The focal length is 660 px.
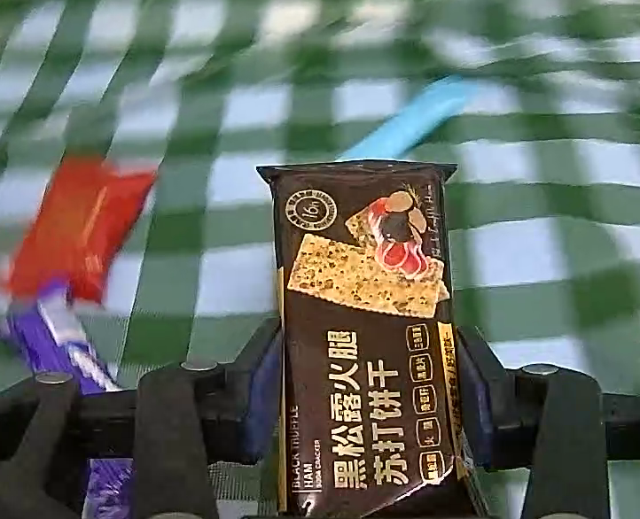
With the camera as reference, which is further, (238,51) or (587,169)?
(238,51)

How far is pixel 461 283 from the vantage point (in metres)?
0.26

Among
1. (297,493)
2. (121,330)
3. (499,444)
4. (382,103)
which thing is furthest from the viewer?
(382,103)

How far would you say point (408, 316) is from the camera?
14.2 cm

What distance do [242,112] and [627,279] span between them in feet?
0.70

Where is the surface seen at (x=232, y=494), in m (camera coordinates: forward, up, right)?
(0.187, -0.070, -0.026)

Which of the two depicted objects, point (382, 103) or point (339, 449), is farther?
point (382, 103)

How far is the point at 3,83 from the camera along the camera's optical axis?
0.40 metres

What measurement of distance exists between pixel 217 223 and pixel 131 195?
46mm

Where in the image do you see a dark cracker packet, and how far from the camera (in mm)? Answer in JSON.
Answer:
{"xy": [365, 343], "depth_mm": 140}

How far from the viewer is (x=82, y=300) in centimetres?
27.2

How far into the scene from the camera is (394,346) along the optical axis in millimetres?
139

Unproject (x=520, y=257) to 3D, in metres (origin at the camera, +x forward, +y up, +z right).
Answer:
(0.260, 0.000, 0.081)

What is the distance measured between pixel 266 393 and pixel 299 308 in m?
0.04

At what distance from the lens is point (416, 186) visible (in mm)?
159

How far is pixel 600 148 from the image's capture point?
29.9cm

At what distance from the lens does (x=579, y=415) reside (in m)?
0.08
